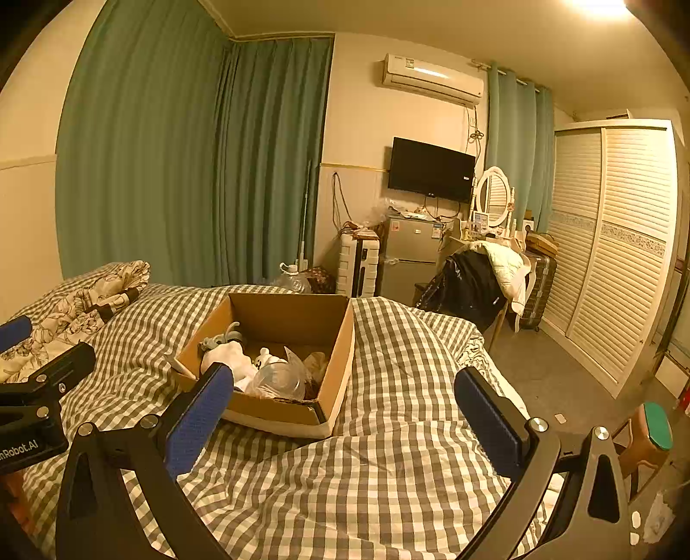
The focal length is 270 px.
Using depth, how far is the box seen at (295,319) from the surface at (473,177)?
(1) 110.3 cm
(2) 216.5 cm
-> 2
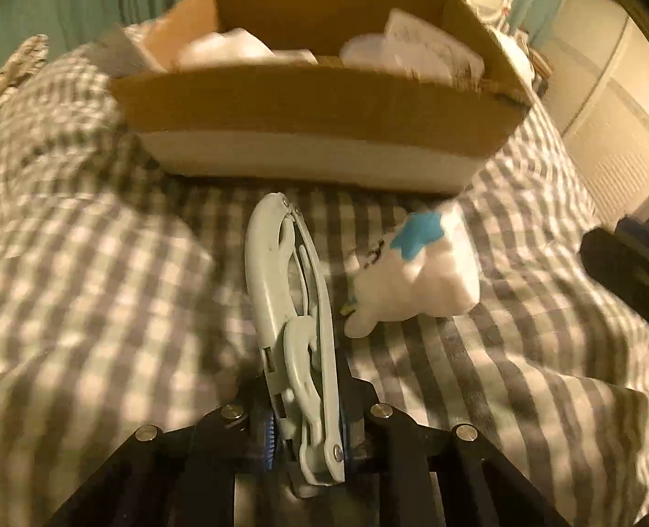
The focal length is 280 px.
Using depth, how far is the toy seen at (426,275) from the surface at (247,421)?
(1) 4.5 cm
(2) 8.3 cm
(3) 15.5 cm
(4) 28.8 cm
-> 2
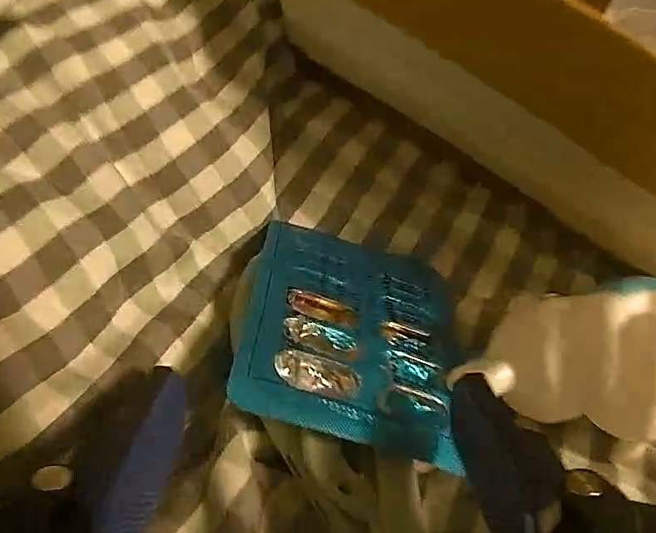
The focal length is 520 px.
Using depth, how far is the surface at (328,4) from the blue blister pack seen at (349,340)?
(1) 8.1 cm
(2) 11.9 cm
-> 2
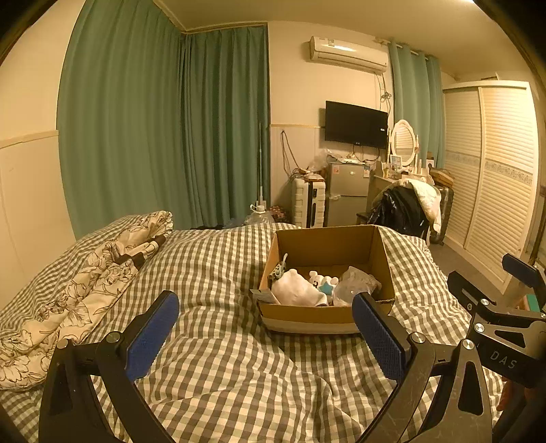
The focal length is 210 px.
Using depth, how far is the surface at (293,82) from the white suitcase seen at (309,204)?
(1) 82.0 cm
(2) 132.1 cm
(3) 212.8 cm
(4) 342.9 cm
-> 2
